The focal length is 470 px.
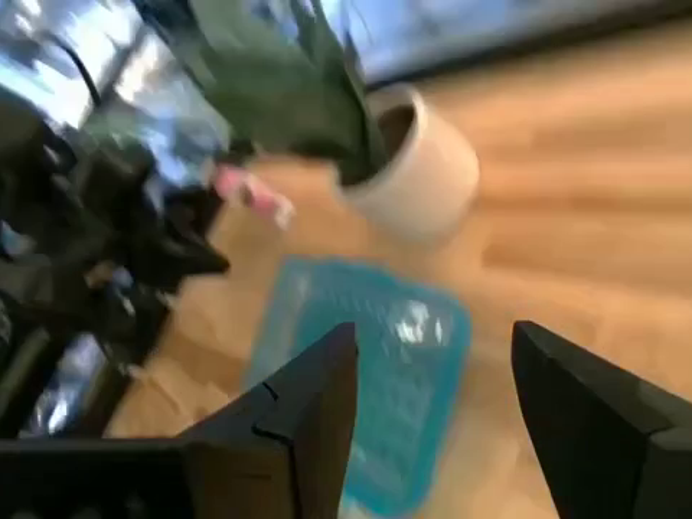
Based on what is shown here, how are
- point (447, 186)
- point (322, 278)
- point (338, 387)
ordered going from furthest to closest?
1. point (322, 278)
2. point (447, 186)
3. point (338, 387)

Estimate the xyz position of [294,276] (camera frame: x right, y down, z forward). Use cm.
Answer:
(-4.7, 1.6, 44.9)

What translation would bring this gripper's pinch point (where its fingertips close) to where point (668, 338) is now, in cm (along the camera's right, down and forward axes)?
(13.6, 2.0, 10.6)

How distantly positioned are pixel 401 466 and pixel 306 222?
1.031 ft

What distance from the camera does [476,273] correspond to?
323 mm

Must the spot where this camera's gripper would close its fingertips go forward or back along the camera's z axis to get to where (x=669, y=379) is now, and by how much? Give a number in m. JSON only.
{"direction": "forward", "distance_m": 0.098}

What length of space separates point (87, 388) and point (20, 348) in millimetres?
302

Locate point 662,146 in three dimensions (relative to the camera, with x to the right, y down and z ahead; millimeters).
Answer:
(188, -68, 258)

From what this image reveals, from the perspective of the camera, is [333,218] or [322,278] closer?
[322,278]

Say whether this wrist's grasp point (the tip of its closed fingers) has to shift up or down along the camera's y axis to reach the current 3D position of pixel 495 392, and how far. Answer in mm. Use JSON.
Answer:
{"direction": "down", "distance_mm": 61}

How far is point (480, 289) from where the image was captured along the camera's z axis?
0.31m

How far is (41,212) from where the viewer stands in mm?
444

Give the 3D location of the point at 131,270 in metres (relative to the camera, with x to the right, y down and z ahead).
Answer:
(-0.193, 0.010, 0.448)

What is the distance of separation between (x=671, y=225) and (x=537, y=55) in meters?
0.21

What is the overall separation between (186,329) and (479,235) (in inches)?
18.08

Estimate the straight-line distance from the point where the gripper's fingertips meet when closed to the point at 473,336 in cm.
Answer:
20.6

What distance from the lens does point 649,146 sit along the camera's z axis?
26.5cm

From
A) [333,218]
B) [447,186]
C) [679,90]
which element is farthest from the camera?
[333,218]

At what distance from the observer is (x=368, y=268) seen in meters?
0.38

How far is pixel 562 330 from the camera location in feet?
0.84

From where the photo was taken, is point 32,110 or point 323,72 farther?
point 32,110

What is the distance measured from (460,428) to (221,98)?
229mm

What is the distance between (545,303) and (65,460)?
0.27 metres

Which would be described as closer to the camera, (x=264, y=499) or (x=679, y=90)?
(x=264, y=499)

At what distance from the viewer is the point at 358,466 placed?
0.32 meters

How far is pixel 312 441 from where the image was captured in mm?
67

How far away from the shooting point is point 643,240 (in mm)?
243
